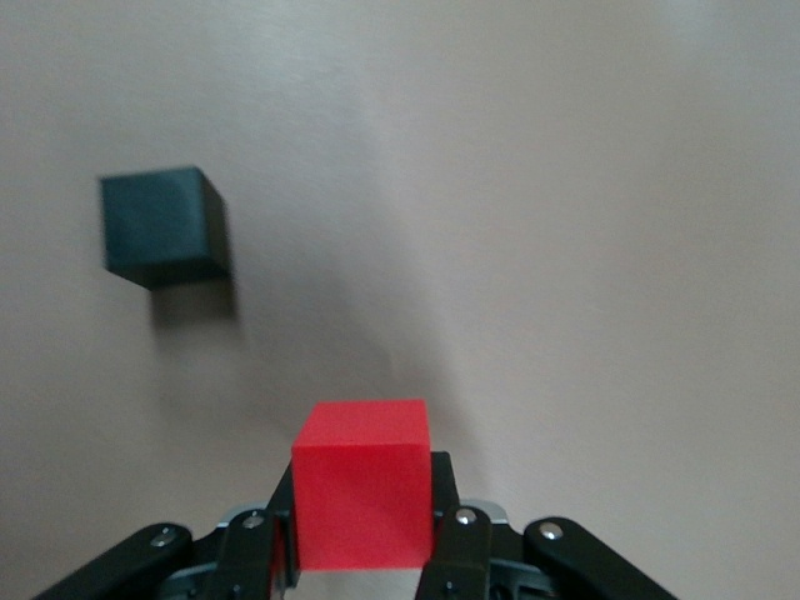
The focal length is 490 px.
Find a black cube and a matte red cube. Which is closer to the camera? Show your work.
Black cube: pixel (163, 215), depth ≈ 17.0 cm
Matte red cube: pixel (363, 450), depth ≈ 11.9 cm
Comparison: 11.9 < 17.0
Answer: matte red cube
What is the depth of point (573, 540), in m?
0.104
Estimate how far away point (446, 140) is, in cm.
21.8
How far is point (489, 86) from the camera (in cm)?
22.5
